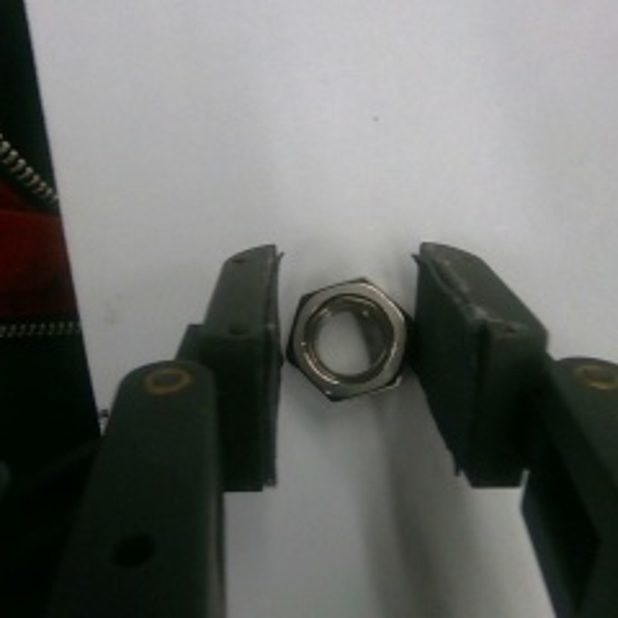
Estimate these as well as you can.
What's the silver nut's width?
Approximately 2.1 cm.
